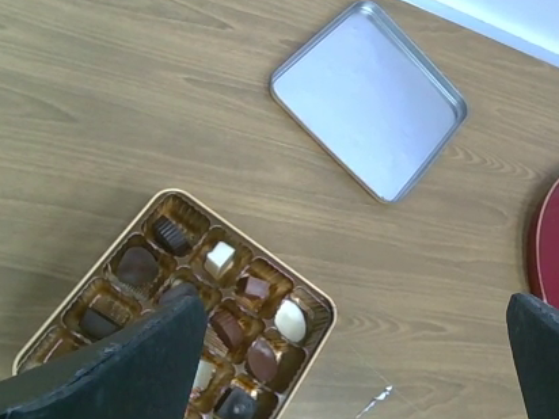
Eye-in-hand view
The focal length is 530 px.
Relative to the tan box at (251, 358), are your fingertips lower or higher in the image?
In the image, the fingertips appear higher than the tan box at (251, 358).
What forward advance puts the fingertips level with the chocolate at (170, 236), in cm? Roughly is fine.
Looks like 20 cm.
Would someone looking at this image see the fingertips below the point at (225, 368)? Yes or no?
No.
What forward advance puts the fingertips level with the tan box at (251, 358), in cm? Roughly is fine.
Looks like 13 cm.
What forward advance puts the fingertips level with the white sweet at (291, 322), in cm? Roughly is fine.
Looks like 16 cm.
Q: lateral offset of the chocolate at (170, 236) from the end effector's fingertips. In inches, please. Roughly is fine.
6 in to the left to line up with the chocolate at (170, 236).
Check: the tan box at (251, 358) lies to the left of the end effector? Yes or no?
yes
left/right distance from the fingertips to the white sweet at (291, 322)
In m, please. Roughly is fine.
Probably 0.06 m to the left.
